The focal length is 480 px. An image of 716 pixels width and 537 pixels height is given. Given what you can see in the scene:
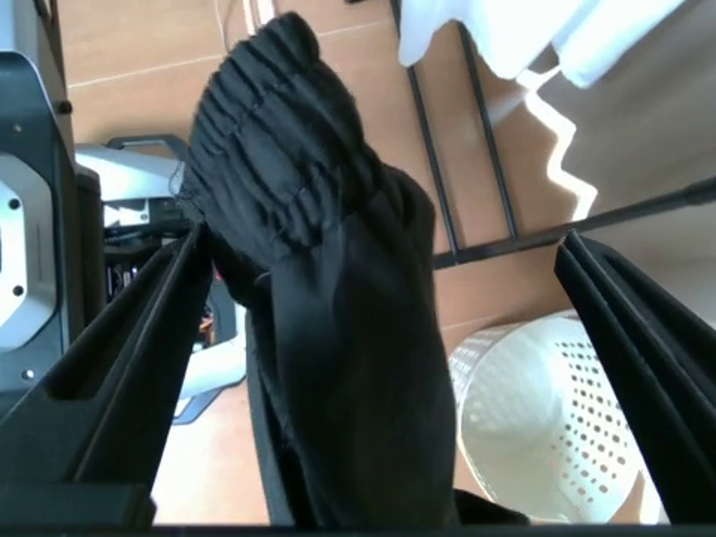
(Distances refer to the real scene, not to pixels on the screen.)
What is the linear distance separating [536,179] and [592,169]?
0.146 m

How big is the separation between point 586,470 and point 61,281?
0.981 m

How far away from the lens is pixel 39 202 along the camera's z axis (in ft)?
1.132

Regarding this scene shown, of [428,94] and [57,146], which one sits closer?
[57,146]

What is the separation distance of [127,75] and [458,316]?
1.028 meters

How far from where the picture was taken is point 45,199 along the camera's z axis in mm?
348

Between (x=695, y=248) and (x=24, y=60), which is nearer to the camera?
(x=24, y=60)

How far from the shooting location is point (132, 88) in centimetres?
118.2

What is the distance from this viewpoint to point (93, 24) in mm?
1173

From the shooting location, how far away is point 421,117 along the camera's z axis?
1.261 m

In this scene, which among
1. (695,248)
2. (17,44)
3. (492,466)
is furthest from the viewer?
(492,466)

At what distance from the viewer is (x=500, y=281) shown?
124.4cm

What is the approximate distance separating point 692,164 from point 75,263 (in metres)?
1.029

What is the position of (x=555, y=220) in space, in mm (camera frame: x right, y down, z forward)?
(518, -126, 1267)

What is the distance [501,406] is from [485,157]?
2.085 ft

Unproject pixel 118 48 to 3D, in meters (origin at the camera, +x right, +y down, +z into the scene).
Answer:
(-0.593, -0.545, 1.179)

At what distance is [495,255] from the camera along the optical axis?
4.091 ft

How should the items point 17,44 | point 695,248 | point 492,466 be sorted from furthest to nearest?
point 492,466
point 695,248
point 17,44

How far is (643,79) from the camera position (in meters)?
0.964

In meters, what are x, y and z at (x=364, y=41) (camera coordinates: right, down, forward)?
(0.018, -0.596, 1.264)

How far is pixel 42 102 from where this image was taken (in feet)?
1.155

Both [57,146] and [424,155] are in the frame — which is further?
[424,155]

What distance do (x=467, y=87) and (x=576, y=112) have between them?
0.282 metres
